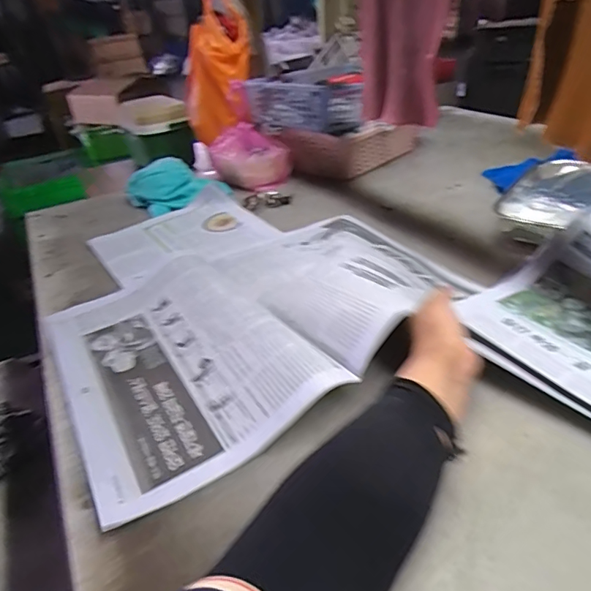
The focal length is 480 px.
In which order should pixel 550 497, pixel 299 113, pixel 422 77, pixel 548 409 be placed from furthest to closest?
pixel 299 113 > pixel 422 77 > pixel 548 409 > pixel 550 497

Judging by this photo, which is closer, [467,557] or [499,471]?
[467,557]

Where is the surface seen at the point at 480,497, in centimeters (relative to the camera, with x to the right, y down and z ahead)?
(15.1, 16.5, 38.9)

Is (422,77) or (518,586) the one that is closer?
(518,586)

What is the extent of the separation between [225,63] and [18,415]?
0.908m

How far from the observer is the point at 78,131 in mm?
2373

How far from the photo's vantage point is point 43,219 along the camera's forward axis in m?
1.029

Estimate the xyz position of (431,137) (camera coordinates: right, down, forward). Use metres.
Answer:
(0.369, -0.429, 1.294)

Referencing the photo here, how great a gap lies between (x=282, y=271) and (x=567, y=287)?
375 millimetres

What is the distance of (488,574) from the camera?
34.3 centimetres

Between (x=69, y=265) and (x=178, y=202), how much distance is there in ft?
0.937

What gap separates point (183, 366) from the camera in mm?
564

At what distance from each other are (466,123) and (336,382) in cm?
108.2

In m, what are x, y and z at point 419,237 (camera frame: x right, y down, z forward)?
(0.209, -0.098, 0.803)

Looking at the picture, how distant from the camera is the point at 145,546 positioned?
0.384m

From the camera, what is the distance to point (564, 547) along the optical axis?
35.4 centimetres

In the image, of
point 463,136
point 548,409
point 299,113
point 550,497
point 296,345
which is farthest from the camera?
point 463,136

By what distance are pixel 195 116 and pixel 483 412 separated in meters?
1.099

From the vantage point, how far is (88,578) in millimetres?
371

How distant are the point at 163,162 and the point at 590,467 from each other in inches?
38.76

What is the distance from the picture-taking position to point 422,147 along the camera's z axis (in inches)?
48.62

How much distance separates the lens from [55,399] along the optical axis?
546mm

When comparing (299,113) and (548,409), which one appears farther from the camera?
(299,113)
